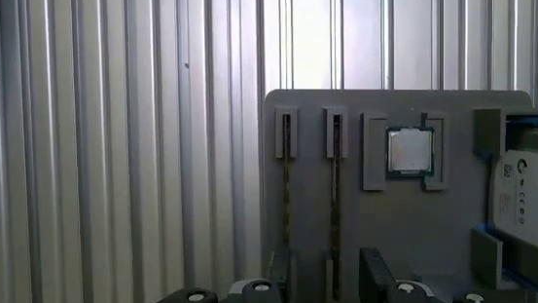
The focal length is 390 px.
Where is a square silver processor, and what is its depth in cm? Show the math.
Position in the image: (409, 144)
Endpoints: (410, 128), (410, 173)
Span in the image = 173 - 128 = 45 px
Real span ≈ 3.4 cm
Distance = focal length * real span / span in the image = 390 * 3.4 / 45 = 29.5 cm
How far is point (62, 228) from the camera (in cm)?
29.7
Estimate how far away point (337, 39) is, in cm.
29.6
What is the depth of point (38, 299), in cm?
30.1
